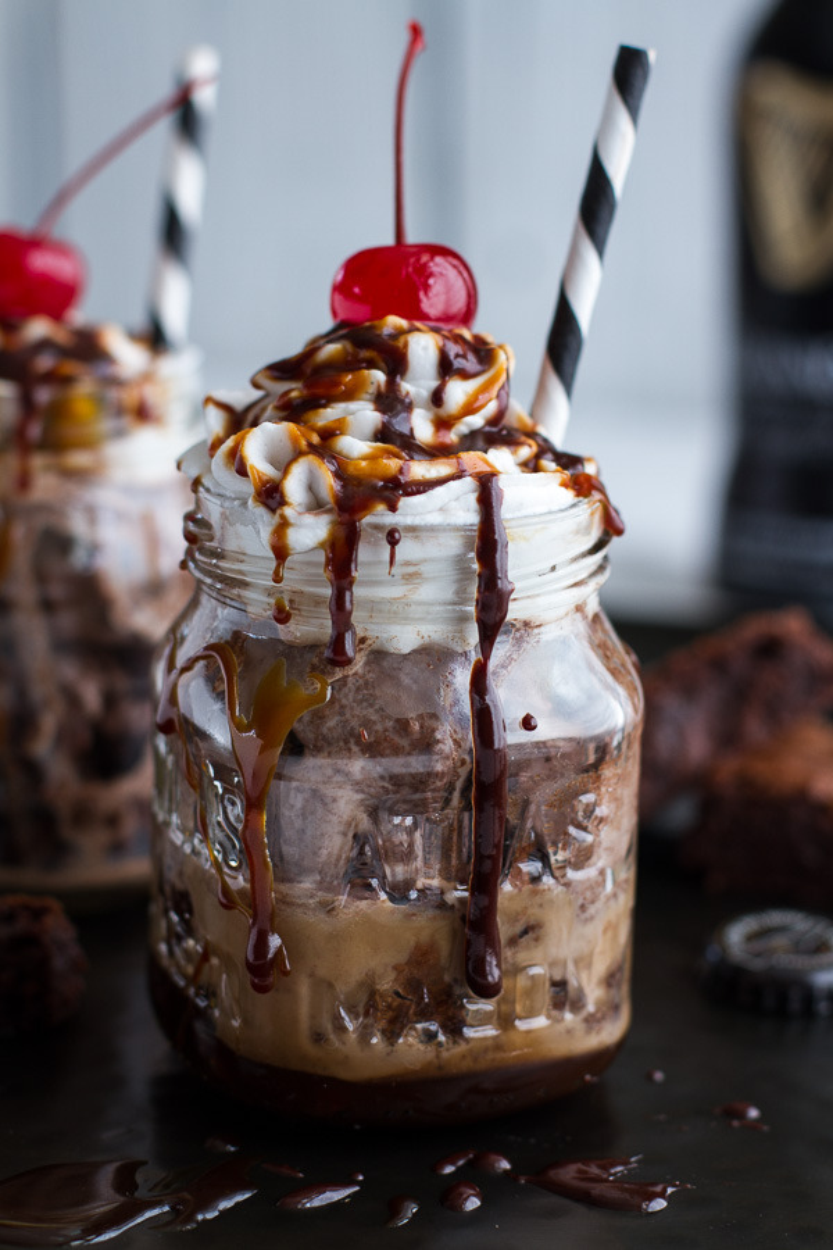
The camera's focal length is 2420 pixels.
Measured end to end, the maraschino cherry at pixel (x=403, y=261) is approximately 2 in.
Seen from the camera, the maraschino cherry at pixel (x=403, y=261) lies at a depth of 16 in.
